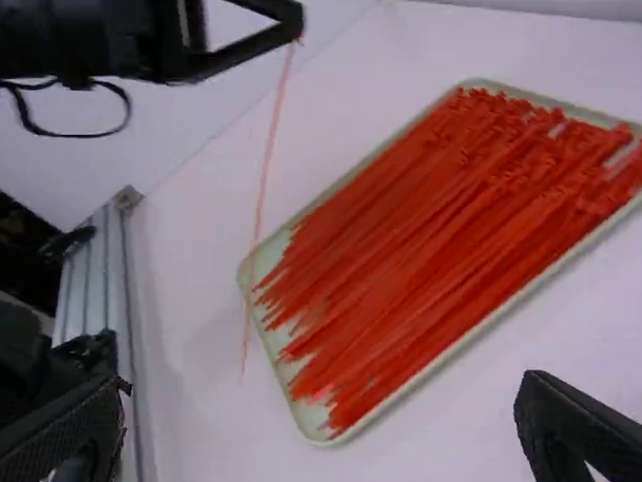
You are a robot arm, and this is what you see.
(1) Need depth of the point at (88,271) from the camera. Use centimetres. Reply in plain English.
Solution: About 64.7 cm from the camera.
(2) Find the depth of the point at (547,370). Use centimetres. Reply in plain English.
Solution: 27.4 cm.
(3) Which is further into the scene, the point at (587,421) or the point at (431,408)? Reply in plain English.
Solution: I'd go with the point at (431,408).
